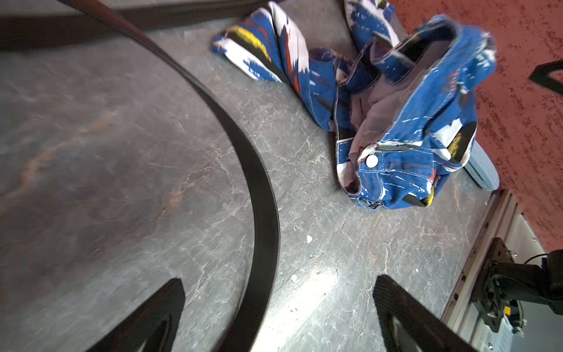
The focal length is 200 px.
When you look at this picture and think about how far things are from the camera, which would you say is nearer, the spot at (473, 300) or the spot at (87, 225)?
Of the spot at (473, 300) and the spot at (87, 225), the camera is closer to the spot at (87, 225).
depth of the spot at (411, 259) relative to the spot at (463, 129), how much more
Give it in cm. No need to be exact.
Subtracting the depth of the spot at (463, 129) from that of the spot at (411, 259) gives 8 centimeters.
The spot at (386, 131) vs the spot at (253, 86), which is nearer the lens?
Comparing the spot at (386, 131) and the spot at (253, 86), the smaller distance from the camera belongs to the spot at (386, 131).
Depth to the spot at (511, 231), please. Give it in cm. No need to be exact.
The image puts the spot at (511, 231) at a depth of 52 centimeters.
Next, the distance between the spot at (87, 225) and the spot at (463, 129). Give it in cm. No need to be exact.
The distance from the spot at (87, 225) to the spot at (463, 129) is 43 centimeters.
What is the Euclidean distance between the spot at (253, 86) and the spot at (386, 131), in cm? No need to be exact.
The spot at (253, 86) and the spot at (386, 131) sit about 19 centimeters from each other.
